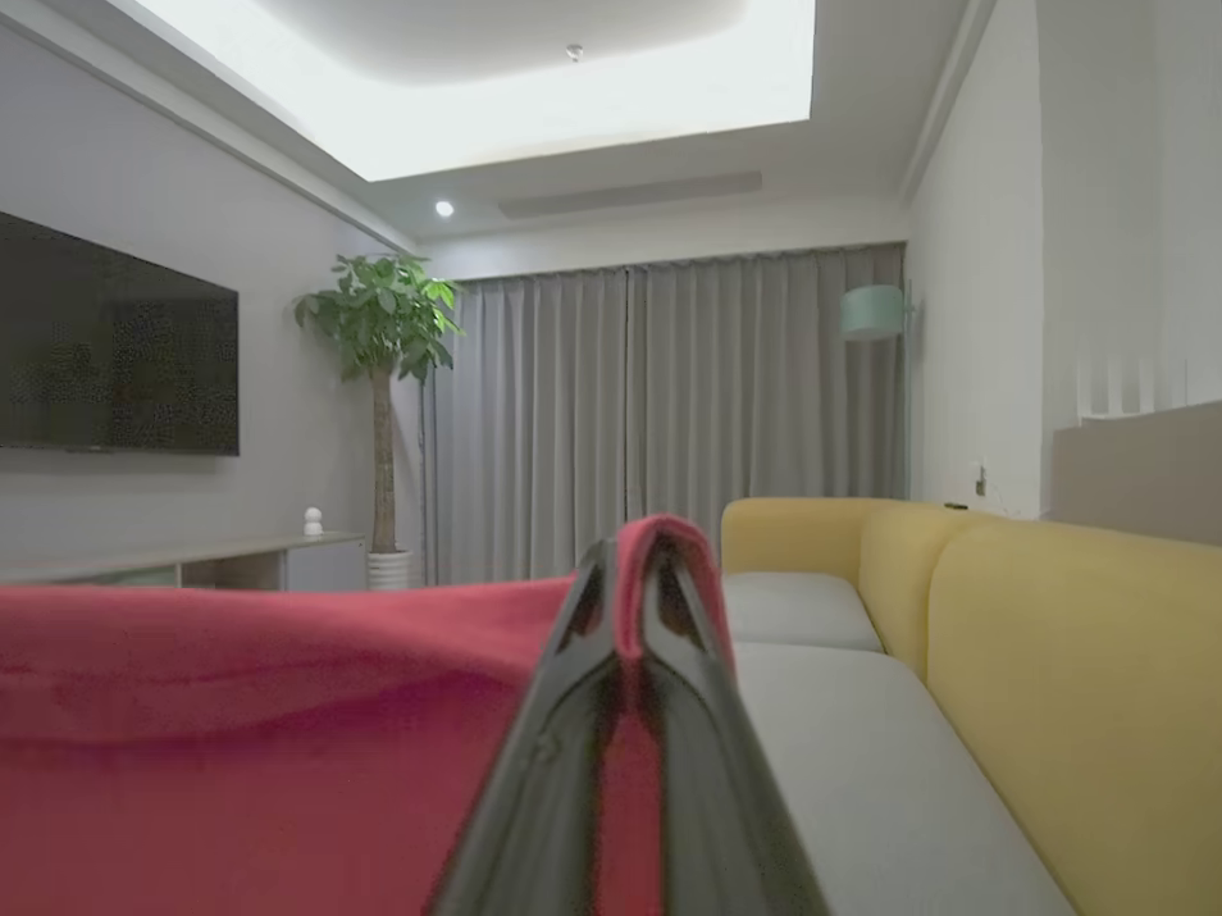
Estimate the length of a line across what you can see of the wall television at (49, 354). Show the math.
True span ≈ 70.8 cm
Endpoints: (45, 450), (55, 230)
Apparent span = √((55 - 45)² + (450 - 230)²) = 220 px
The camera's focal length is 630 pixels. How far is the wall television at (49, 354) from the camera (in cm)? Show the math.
Distance from the camera = focal length × true span / apparent span = 630 × 70.8 / 220 = 202.7 cm
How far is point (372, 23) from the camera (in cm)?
234.9
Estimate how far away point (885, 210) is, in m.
3.356
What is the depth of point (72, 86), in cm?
207.9
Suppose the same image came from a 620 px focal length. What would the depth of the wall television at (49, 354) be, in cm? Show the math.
Distance from the camera = focal length × true span / apparent span = 620 × 70.8 / 220 = 199.5 cm
